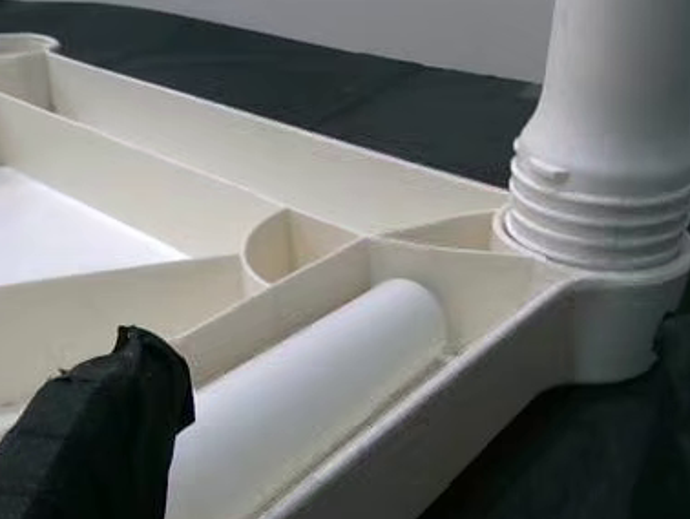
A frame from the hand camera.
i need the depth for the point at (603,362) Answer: 19.4 cm or so.
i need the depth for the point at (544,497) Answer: 16.4 cm or so.
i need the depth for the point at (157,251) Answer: 26.7 cm or so.
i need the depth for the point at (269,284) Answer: 20.0 cm or so.
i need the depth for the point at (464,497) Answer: 16.5 cm or so.
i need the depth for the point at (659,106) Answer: 17.6 cm or so.
